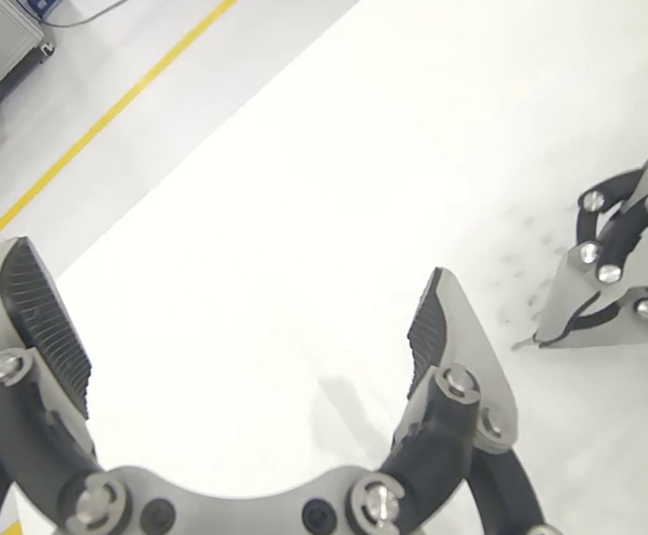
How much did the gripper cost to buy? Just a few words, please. Can't tell from a photo
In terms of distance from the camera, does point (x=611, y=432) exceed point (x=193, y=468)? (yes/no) No
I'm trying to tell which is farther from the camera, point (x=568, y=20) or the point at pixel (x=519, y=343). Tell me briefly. Looks like point (x=568, y=20).
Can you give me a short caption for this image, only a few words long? Open robot gripper above a white surface
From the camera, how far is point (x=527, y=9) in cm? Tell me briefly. Estimated at 38 cm.
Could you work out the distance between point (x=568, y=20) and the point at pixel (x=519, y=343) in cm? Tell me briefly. 29 cm or so.
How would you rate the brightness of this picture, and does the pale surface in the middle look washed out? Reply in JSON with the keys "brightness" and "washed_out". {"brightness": "high", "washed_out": true}
